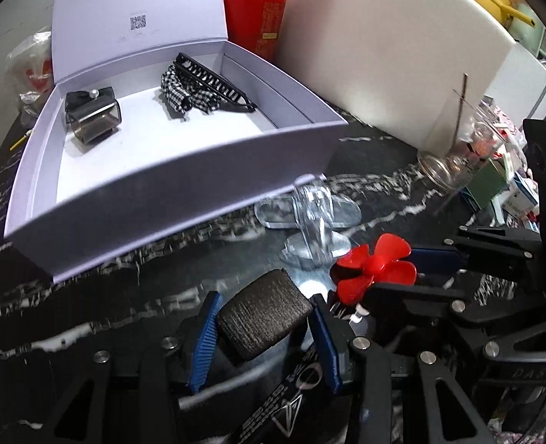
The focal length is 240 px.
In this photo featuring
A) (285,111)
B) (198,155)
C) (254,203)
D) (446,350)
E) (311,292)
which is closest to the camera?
(446,350)

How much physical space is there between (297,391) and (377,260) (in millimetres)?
85

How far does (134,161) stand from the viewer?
166 mm

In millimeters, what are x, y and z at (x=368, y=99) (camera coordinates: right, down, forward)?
(123, -158, 254)

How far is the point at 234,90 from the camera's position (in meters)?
0.210

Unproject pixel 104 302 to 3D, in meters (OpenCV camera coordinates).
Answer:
(-0.100, 0.047, 0.107)

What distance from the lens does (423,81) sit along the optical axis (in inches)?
7.72

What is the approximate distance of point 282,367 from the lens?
0.362ft

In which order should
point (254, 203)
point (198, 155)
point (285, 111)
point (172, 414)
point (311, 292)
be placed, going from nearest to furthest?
1. point (172, 414)
2. point (198, 155)
3. point (311, 292)
4. point (254, 203)
5. point (285, 111)

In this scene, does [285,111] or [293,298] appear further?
[285,111]

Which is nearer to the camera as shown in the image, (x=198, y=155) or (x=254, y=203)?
(x=198, y=155)

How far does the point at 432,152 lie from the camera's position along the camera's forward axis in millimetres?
255

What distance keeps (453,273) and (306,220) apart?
106 millimetres

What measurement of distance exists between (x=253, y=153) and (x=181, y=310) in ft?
0.318

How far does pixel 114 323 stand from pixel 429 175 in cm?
34.0

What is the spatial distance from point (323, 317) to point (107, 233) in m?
0.122

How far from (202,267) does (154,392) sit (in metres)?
0.089

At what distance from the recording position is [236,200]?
0.515 ft

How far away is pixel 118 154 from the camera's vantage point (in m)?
0.167

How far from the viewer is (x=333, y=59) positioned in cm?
24.4

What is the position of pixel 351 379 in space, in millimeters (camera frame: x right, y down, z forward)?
(27, 52, 62)

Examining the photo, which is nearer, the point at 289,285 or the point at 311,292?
the point at 289,285

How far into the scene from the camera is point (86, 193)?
0.267 ft
